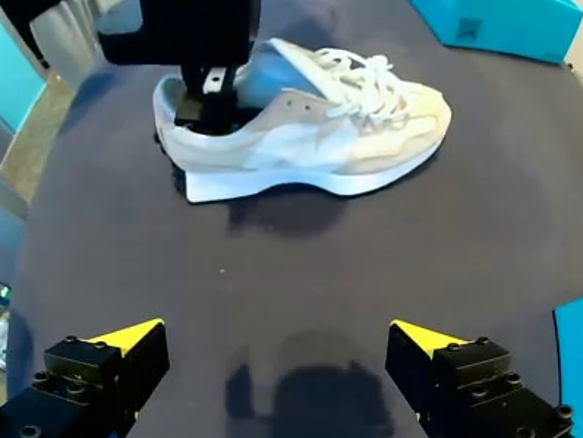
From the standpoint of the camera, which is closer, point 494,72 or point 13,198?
point 494,72

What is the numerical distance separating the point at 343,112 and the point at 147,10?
159 millimetres

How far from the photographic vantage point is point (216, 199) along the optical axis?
0.301 meters

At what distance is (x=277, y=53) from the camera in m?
0.245

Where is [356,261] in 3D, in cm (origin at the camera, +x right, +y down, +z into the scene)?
(5.8, 3.8, 26.9)

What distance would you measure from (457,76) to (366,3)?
0.242 m

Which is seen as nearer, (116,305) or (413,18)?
(116,305)

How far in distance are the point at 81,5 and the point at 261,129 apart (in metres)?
1.111

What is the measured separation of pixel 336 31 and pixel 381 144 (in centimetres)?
28.2

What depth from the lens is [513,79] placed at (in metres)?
0.359

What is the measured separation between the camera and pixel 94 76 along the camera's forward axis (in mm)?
446

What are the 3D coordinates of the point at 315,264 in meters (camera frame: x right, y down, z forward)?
(0.022, 0.040, 0.271)

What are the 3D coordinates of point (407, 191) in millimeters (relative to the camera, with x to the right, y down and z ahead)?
(117, -28, 293)

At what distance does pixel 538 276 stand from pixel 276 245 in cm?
27.7

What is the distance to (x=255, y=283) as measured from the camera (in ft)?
0.880

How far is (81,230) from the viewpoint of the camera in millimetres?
307

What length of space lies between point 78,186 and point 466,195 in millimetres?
467

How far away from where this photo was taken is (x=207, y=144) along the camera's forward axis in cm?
23.6

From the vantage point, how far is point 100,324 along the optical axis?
10.19 inches

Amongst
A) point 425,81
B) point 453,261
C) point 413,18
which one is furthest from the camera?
point 413,18

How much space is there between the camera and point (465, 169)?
0.980 ft

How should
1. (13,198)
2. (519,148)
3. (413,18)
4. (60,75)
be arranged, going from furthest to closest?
(60,75) → (13,198) → (413,18) → (519,148)

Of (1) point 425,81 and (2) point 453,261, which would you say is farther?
(1) point 425,81
